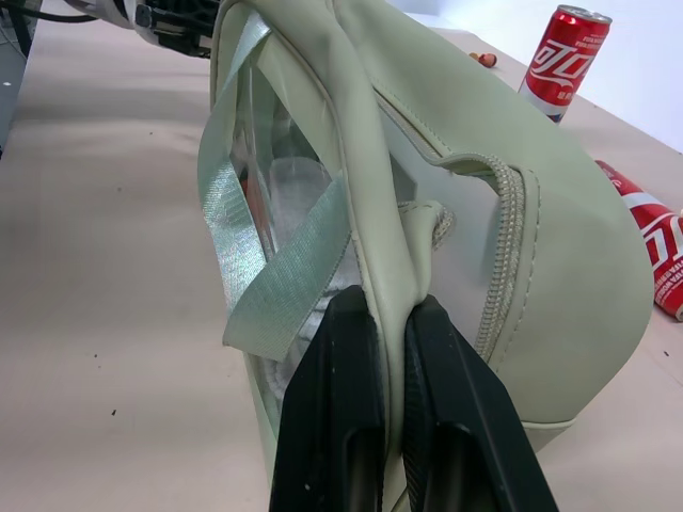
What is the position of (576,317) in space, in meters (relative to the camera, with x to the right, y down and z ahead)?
(0.058, 0.015, 0.100)

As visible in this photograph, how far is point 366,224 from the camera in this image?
0.086 m

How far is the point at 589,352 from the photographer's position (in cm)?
10.3

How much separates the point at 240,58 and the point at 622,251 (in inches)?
6.38

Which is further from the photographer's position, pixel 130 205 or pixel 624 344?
pixel 130 205

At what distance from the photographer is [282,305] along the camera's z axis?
0.127 metres

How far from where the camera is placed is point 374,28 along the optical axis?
14.1cm

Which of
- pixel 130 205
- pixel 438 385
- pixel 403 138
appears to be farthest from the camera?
pixel 130 205

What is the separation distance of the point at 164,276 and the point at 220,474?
123 mm

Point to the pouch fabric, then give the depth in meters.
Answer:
[502, 267], 0.093 meters

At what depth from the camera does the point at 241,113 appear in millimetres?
198

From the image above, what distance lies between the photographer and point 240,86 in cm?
19.2

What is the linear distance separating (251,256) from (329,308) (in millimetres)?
128

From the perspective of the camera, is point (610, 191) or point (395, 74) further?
point (395, 74)

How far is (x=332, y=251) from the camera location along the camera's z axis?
0.340ft

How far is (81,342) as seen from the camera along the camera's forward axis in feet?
0.695

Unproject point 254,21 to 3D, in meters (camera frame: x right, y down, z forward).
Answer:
(-0.032, -0.093, 0.166)

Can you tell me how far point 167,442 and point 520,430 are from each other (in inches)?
6.56
